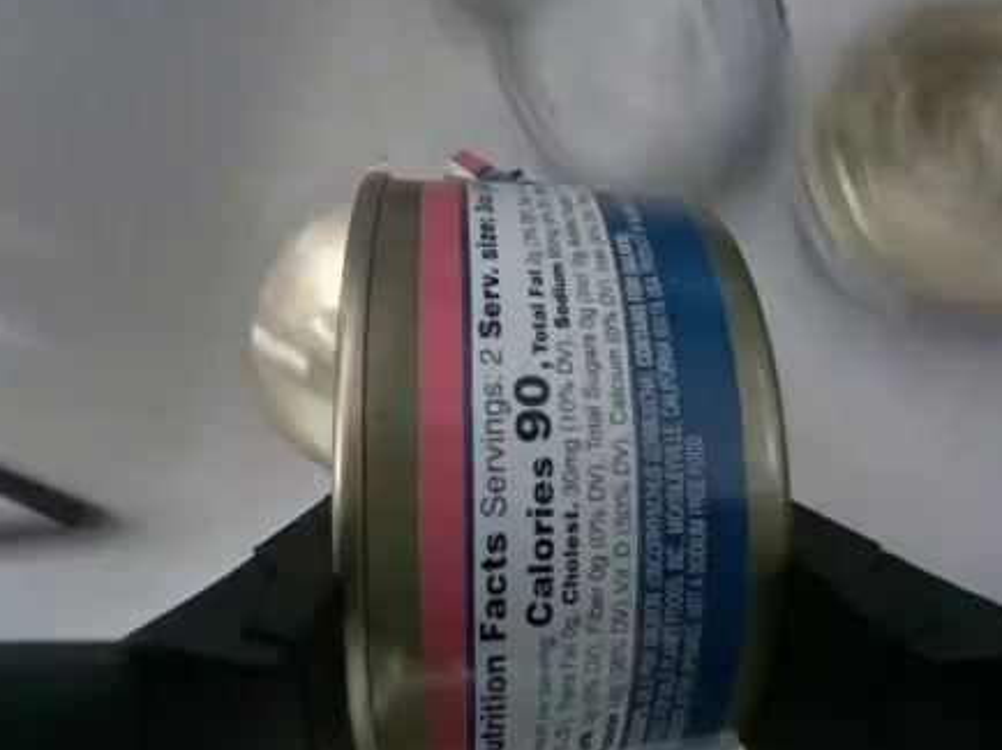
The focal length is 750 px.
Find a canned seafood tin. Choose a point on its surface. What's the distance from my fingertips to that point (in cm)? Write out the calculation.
Where the fingertips would meet: at (537, 498), depth ≈ 11.0 cm
Canned seafood tin: at (562, 490), depth ≈ 7.4 cm
Forward = object depth − fingertip depth = 7.4 − 11.0 = -3.6 cm
Right of the fingertips ≈ -0.1 cm
Down from the fingertips ≈ -0.7 cm
Distance = √(forward² + right² + down²) = √((-3.6)² + (-0.1)² + (-0.7)²) = 3.7 cm
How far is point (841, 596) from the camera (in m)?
0.065
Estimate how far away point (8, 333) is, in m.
0.333
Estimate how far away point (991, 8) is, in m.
0.194
